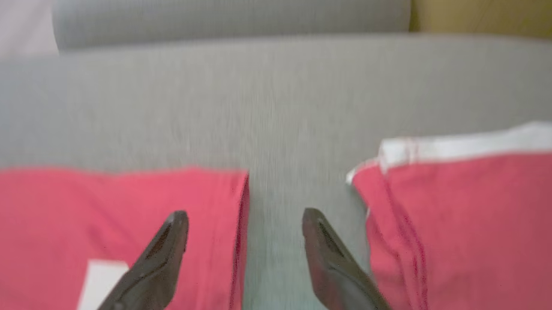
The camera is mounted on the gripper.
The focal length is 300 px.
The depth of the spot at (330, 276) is 8.2 centimetres.
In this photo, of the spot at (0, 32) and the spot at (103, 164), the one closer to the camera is the spot at (103, 164).
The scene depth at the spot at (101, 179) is 16.9 centimetres.
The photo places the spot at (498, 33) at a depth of 39.9 centimetres.
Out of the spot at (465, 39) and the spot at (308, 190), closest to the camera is the spot at (308, 190).
